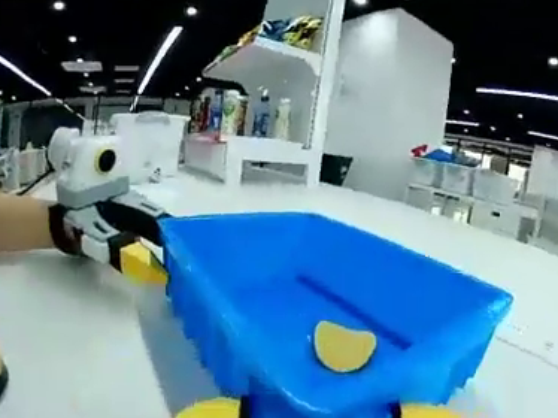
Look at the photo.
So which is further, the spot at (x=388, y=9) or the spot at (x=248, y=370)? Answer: The spot at (x=388, y=9) is further away.
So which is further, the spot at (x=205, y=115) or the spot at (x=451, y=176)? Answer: The spot at (x=451, y=176) is further away.
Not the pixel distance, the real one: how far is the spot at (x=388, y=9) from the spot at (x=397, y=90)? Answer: Somewhere around 0.93 meters.
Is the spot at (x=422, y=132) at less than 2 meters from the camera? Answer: No.
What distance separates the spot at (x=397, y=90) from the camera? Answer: The spot at (x=397, y=90) sits about 2.78 meters away.
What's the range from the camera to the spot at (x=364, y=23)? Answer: 2.91 meters from the camera.
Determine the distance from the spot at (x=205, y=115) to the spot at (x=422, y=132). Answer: The distance is about 2.48 meters.
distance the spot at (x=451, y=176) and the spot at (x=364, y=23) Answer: Roughly 1.94 meters.
